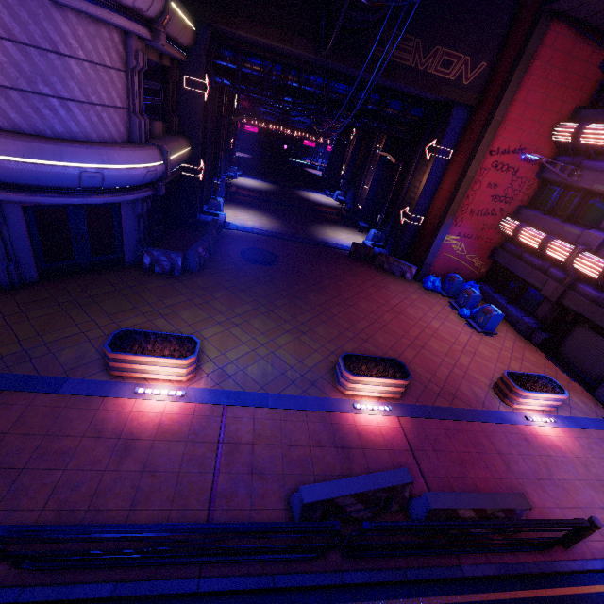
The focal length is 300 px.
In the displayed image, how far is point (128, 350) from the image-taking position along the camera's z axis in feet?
25.3

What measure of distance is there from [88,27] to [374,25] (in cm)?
1165

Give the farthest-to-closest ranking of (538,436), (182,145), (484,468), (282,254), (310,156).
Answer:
1. (310,156)
2. (282,254)
3. (182,145)
4. (538,436)
5. (484,468)

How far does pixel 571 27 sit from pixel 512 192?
22.0 feet

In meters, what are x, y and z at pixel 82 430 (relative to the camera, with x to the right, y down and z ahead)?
(-4.75, 2.79, 6.54)

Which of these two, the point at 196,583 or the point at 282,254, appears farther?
the point at 282,254

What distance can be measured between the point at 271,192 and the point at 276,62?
1364 centimetres

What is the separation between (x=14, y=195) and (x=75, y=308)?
347 cm

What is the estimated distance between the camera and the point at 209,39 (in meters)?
13.5

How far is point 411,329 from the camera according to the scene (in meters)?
13.4

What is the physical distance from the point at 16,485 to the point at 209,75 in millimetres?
18208

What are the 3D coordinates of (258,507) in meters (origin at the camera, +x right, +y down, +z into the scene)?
(-0.88, 4.12, 6.06)

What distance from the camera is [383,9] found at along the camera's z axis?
11.1 meters

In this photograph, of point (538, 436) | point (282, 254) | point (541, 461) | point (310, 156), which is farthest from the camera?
point (310, 156)

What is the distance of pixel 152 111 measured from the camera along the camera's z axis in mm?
12828

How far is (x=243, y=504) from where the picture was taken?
238 inches

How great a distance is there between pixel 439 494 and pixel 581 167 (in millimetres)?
16489

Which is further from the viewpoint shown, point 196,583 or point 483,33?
point 483,33

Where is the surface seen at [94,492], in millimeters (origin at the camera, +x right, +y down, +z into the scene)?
(-3874, 3557, 5648)

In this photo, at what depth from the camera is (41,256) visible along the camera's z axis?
33.3 ft

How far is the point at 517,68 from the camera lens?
518 inches

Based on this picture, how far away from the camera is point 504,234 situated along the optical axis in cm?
1759

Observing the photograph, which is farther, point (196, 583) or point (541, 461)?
point (541, 461)
